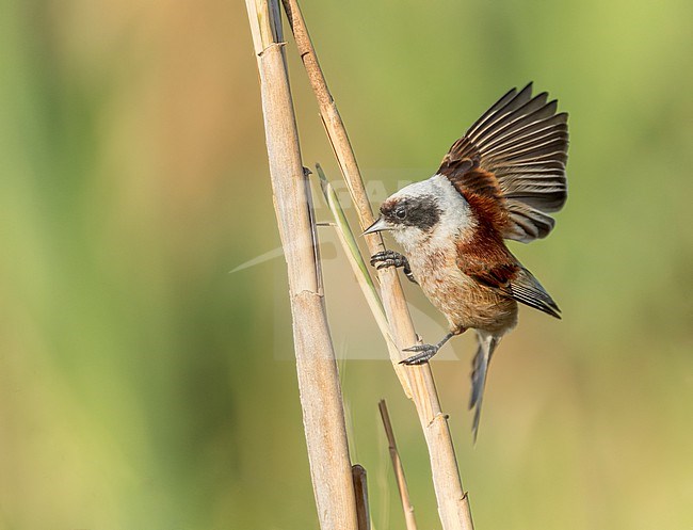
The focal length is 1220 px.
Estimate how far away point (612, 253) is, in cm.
64.5
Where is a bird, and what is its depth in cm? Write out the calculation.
Position in the image: (482, 224)
Edge pixels: (472, 435), (530, 83)
Span in pixels = √((530 − 472)² + (435 − 83)²) = 357 px
Physical span ≈ 14.8 cm
Distance = focal length × physical span ÷ span in pixels = 1220 × 14.8 ÷ 357 = 50.6 cm
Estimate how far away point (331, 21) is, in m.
0.644
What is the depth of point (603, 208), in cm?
64.6
